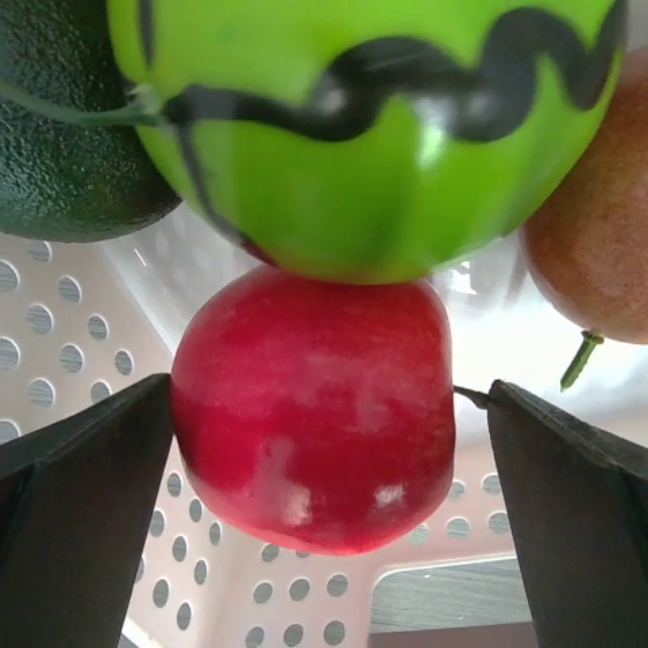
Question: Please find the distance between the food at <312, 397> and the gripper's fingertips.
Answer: The fingertips are 1.6 in from the food at <312, 397>.

